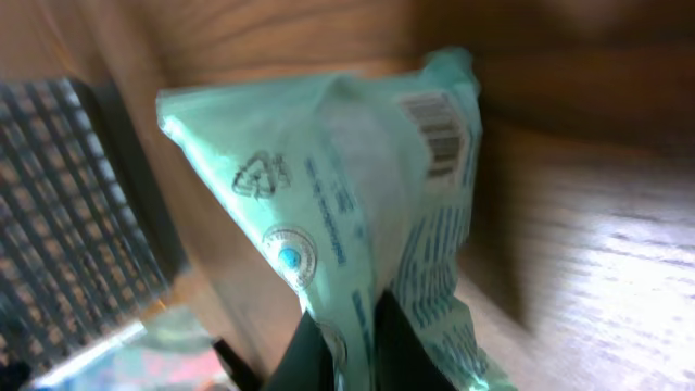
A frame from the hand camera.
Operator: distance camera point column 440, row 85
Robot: About 10.0 centimeters.
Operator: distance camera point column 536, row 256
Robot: Somewhere near 10.6 centimeters.
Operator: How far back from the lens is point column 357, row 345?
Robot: It's roughly 7.3 centimeters from the lens.
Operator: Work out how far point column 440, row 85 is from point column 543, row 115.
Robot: approx 2.8 centimeters
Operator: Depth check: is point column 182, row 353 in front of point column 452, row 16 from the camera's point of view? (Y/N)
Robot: N
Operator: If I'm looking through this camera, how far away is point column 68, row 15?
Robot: The camera is 50.5 centimeters from point column 68, row 15.
